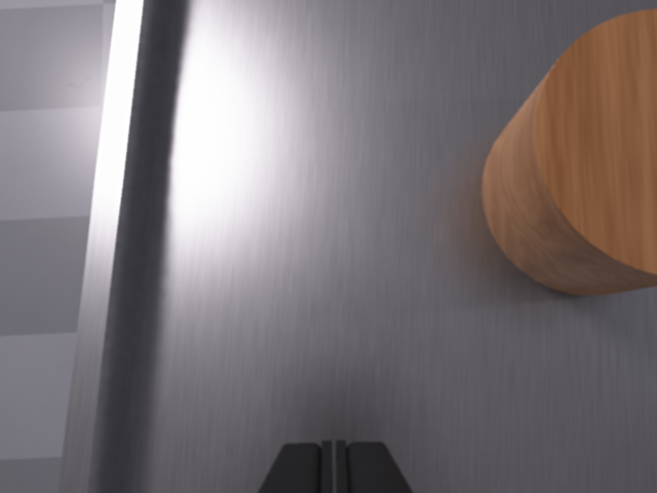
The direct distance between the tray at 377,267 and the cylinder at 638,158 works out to 7.0 cm.
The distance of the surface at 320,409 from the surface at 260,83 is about 9.5 cm.
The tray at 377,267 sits 16.3 cm from the camera.
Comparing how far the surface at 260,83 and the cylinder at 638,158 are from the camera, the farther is the surface at 260,83.
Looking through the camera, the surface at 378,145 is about 16.9 cm away.
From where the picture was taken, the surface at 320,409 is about 15.8 cm away.
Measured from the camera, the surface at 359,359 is 16.0 cm away.
